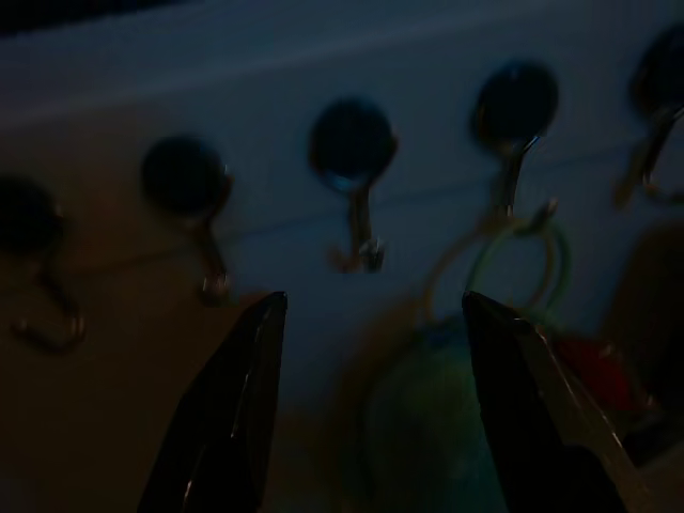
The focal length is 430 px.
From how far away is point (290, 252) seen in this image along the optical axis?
0.386 feet

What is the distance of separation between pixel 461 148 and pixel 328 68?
4.1cm

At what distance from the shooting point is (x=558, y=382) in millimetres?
75

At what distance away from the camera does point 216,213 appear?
0.109 meters

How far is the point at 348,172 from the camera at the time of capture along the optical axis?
4.40 inches

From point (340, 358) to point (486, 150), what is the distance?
73mm

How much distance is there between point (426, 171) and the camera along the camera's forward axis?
11.6 cm

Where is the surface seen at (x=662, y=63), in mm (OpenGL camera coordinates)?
(84, 51, -113)

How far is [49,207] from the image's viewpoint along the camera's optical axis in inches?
3.95

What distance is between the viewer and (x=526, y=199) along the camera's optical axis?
12.6 centimetres

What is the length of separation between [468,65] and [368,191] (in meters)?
0.040

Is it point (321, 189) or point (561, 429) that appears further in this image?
point (321, 189)

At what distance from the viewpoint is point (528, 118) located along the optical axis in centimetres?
11.4

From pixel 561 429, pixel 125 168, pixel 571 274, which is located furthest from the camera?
pixel 571 274

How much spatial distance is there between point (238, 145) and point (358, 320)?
0.199 ft

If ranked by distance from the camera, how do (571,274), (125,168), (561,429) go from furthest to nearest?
(571,274)
(125,168)
(561,429)

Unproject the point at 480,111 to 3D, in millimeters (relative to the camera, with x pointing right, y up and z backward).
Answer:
(36, 37, -111)

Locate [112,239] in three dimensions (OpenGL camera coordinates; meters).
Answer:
(-0.057, 0.004, -0.105)

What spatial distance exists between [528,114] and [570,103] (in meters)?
0.012

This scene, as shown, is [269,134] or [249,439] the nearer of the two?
[249,439]

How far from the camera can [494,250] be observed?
0.132m

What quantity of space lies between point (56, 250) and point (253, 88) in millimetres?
62

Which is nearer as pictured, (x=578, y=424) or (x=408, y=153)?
(x=578, y=424)
